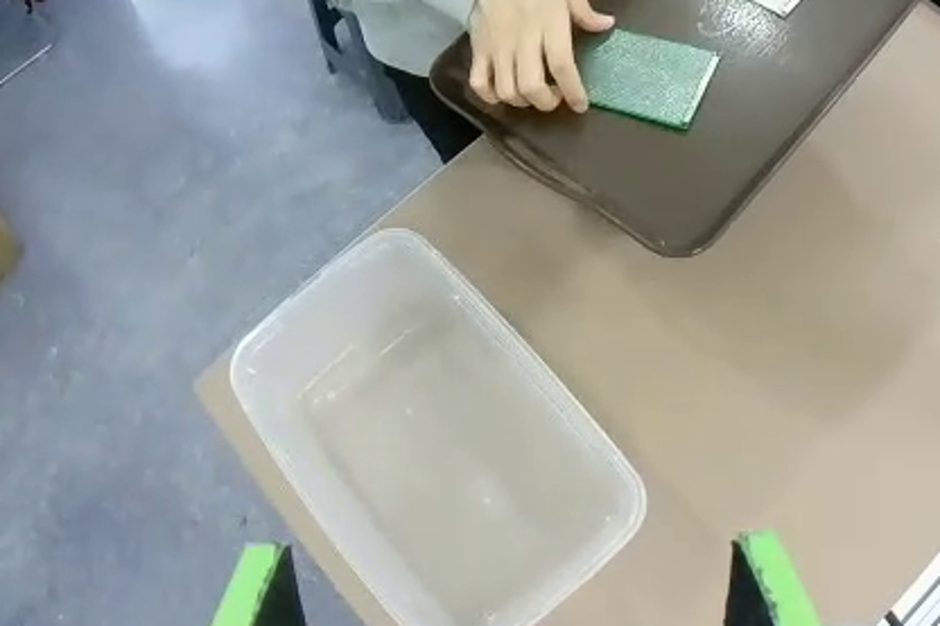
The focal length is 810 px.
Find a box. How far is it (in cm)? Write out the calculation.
Position in the image: (254, 374)
Endpoints: (325, 534), (537, 355)
Apparent size = sqrt((537 - 325)^2 + (534 - 355)^2) = 277 px
Physical size ≈ 21.5 cm
Depth = focal length * physical size / apparent size = 810 * 21.5 / 277 = 62.9 cm
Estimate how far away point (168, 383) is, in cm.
171.8
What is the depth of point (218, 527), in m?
1.589
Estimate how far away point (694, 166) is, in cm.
58.2
